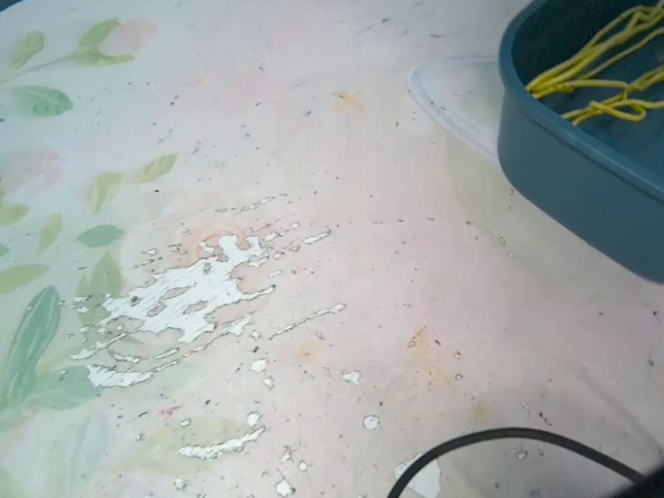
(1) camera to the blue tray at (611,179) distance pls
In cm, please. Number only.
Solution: 17.7
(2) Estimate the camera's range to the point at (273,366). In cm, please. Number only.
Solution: 21.4
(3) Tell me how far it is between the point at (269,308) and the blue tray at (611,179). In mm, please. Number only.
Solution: 174
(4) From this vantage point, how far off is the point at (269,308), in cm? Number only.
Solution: 23.2
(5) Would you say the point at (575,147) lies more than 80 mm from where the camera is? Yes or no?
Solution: yes
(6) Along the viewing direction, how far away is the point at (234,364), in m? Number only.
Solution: 0.218
